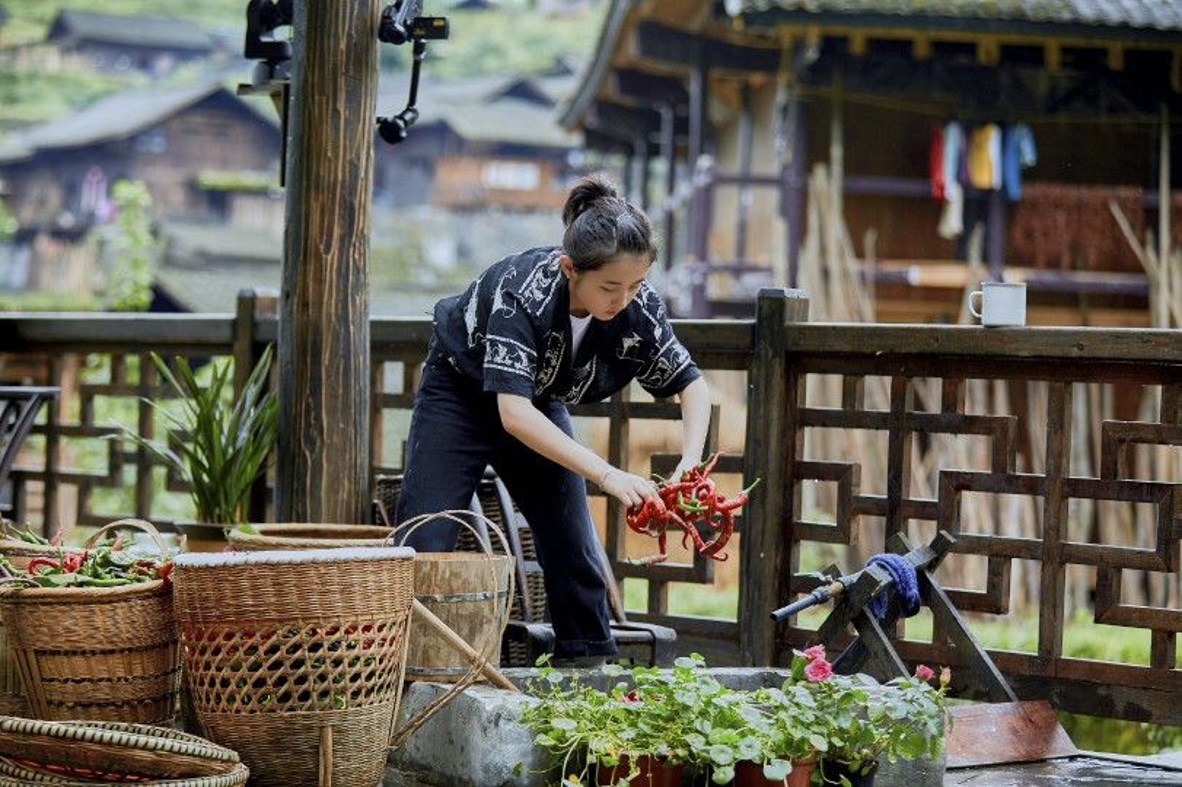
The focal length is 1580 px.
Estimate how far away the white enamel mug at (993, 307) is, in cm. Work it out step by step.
Opposite edges: (966, 304), (1026, 304)
True size: about 18.2 cm
Size in pixels = 1026 - 966 = 60 px
Depth = focal length * true size / size in pixels = 1580 * 18.2 / 60 = 479.3 cm
